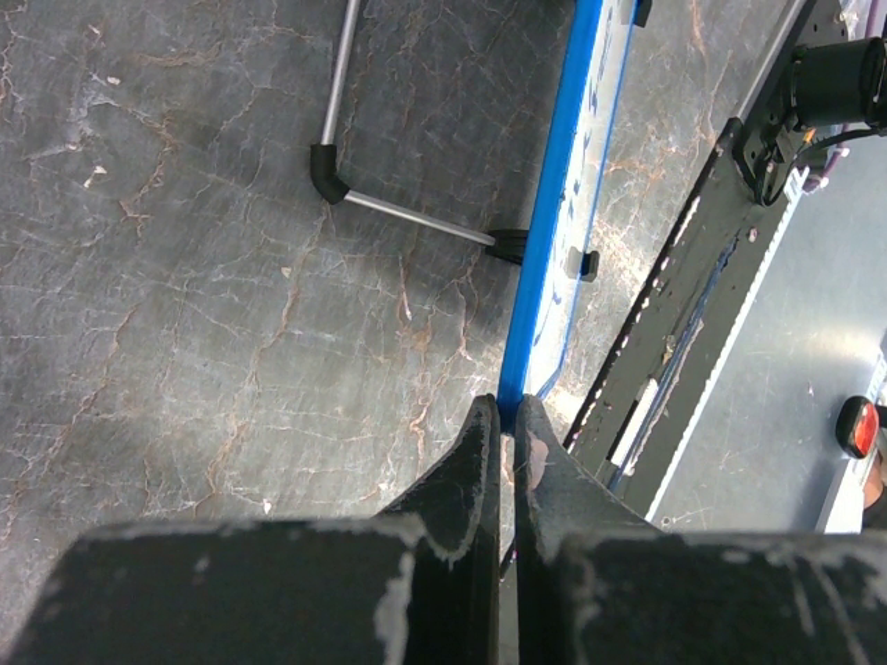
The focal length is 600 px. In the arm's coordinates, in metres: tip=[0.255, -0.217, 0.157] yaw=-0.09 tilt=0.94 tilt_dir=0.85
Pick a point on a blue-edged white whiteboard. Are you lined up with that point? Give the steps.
Blue-edged white whiteboard: pixel (538, 283)
Going straight down, the gripper lands at: (297, 331)
Gap right in the picture ≈ -0.002 m
Gap up in the picture ≈ 0.032 m
Picture right, in the arm's axes = (cos(yaw), sin(yaw)) = (cos(-0.09), sin(-0.09)) = (0.996, -0.090)
Picture up, in the arm's axes = (-sin(yaw), cos(yaw)) = (0.090, 0.996)
Move = gap right × picture right + gap up × picture up = -0.002 × (0.996, -0.090) + 0.032 × (0.090, 0.996) = (0.001, 0.032) m
Target = tip + move = (0.255, -0.217) + (0.001, 0.032) = (0.256, -0.185) m
Length of the move = √(0.001² + 0.032²) = 0.032 m
Lined up (within 0.02 m)? 0.032 ≥ 0.02, so no
